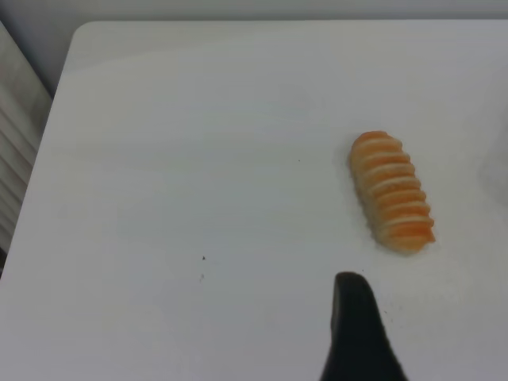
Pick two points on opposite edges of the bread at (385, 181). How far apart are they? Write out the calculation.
True size ≈ 14.4 cm
Edges: (366, 133), (414, 253)
Apparent size = √((414 - 366)² + (253 - 133)²) = 129 px
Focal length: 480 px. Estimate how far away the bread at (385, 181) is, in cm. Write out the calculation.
Distance from the camera = focal length · true size / apparent size = 480 · 14.4 / 129 = 53.6 cm
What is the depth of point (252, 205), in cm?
54.5
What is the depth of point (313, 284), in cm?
49.9
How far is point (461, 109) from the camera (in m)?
0.605
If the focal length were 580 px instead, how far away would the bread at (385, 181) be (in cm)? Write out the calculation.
Distance from the camera = focal length · true size / apparent size = 580 · 14.4 / 129 = 64.7 cm
